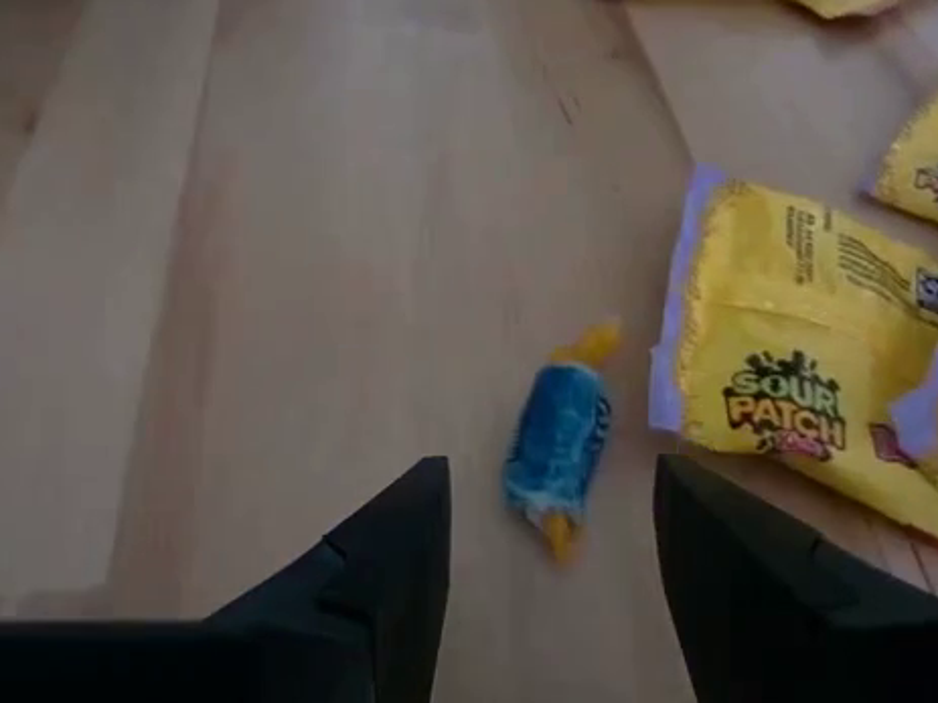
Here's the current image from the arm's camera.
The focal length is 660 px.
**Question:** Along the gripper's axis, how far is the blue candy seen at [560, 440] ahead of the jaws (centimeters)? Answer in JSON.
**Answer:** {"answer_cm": 1.2}

